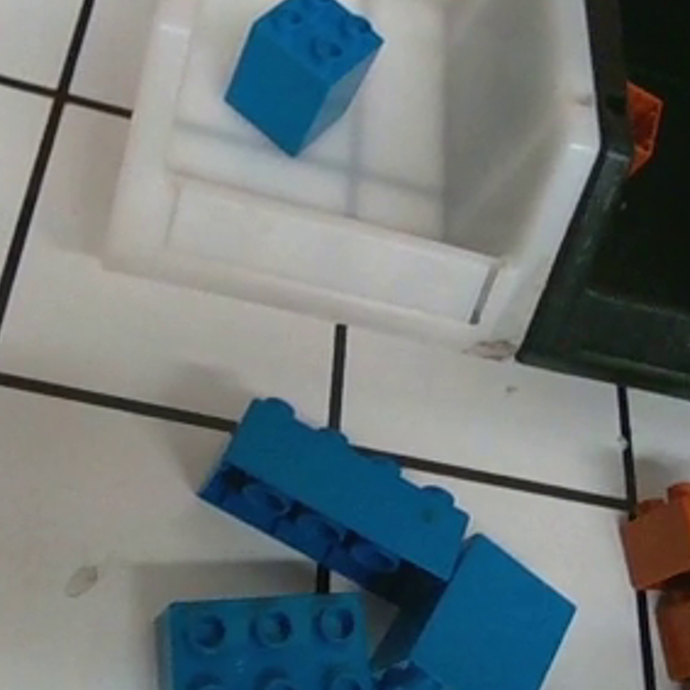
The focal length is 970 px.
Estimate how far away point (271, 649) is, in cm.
22.5
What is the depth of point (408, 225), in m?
0.326
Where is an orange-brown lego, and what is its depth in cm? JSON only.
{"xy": [683, 537], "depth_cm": 27.0}
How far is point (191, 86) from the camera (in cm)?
32.5
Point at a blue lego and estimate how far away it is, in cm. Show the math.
Position in the image: (308, 49)
Endpoints: (251, 123), (348, 10)
Size in pixels = sqrt((348 - 251)^2 + (123 - 10)^2) = 149 px
Physical size: about 4.8 cm
Distance from the camera = focal length * physical size / size in pixels = 970 * 4.8 / 149 = 31.2 cm
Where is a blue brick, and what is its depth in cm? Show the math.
Position in the image: (254, 669)
Endpoints: (158, 678), (365, 659)
Size in pixels = sqrt((365 - 158)^2 + (678 - 659)^2) = 208 px
Physical size: about 4.9 cm
Distance from the camera = focal length * physical size / size in pixels = 970 * 4.9 / 208 = 22.9 cm
